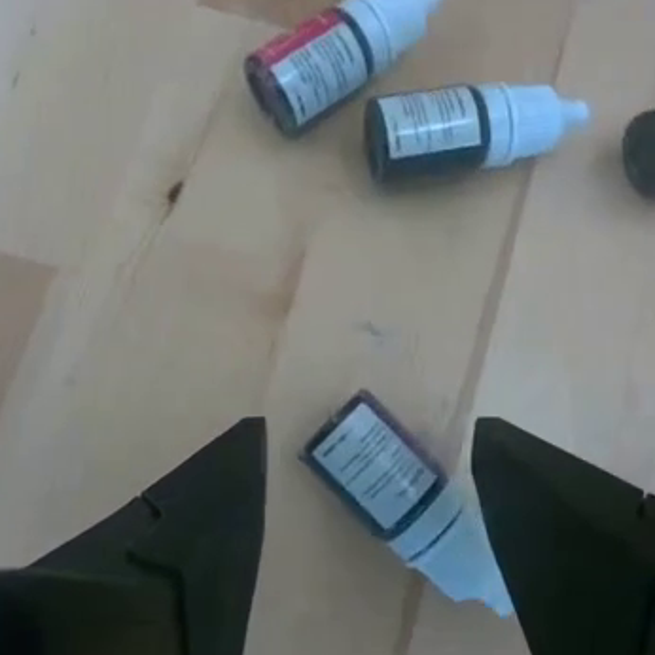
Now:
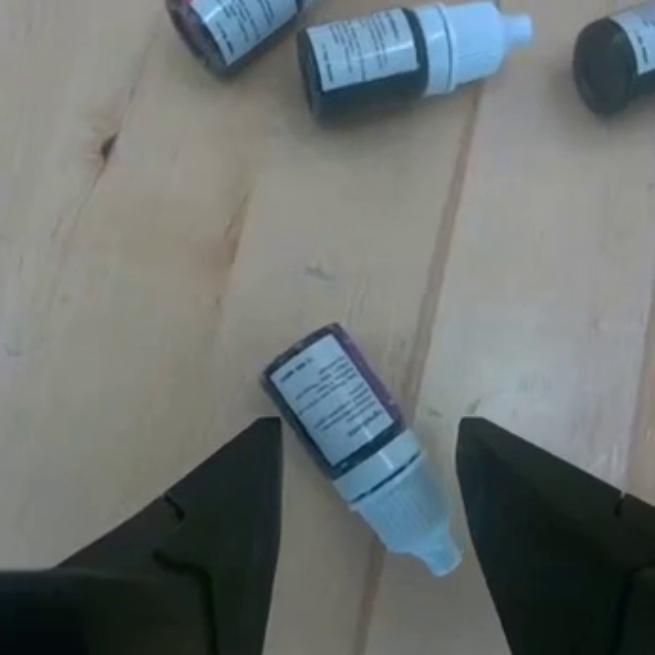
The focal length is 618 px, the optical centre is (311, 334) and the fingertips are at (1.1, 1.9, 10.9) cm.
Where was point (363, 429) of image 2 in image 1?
[410, 489]
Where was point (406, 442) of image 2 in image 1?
[450, 502]
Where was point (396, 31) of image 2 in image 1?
[463, 108]
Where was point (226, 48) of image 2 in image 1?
[299, 110]
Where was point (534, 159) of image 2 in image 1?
[582, 235]
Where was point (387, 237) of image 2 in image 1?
[437, 299]
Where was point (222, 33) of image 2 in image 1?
[297, 97]
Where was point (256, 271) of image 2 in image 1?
[311, 323]
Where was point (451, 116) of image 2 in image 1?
[505, 187]
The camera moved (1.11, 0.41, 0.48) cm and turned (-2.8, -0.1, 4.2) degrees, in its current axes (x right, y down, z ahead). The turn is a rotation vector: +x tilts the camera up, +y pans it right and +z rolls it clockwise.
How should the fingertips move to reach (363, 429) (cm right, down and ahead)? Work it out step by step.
In image 1: (410, 489)
Lens distortion: small
Without the rotation = (410, 489) rotated by (2.8, 0.1, -4.2) degrees = (420, 450)
Parallax in x = 420 - 363 = 57 px
Pixels from centre = 420 - 311 = 109 px
Depth = (focal length × move right - pixels from centre × move ahead) / parallax = (618 × 1.11 - 109 × 0.48) / 57 = (685.98 - 52.32) / 57 = 633.66 / 57 = 11.1 cm
Right of the camera = (x - centre x) × depth / focal length = (363 - 311) × 11.1 / 618 = 0.9 cm
Down from the camera = (y - centre y) × depth / focal length = (429 - 334) × 11.1 / 618 = 1.7 cm
From the fingertips = (right, down, depth) - fingertips = (0.9, 1.7, 11.1) - (1.1, 1.9, 10.9) = (-0.2, -0.2, 0.2) cm
Between the fingers? yes
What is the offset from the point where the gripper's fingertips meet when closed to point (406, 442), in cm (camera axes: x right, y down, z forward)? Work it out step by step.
In image 1: (450, 502)
Lens distortion: small
Without the rotation = (450, 502) rotated by (2.8, 0.1, -4.2) degrees = (460, 460)
Parallax in x = 460 - 406 = 54 px
Pixels from centre = 460 - 311 = 149 px
Depth = (focal length × move right - pixels from centre × move ahead) / parallax = (618 × 1.11 - 149 × 0.48) / 54 = (685.98 - 71.52) / 54 = 614.46 / 54 = 11.4 cm
Right of the camera = (x - centre x) × depth / focal length = (406 - 311) × 11.4 / 618 = 1.8 cm
Down from the camera = (y - centre y) × depth / focal length = (442 - 334) × 11.4 / 618 = 2.0 cm
From the fingertips = (right, down, depth) - fingertips = (1.8, 2.0, 11.4) - (1.1, 1.9, 10.9) = (0.7, 0.1, 0.5) cm
Between the fingers? yes
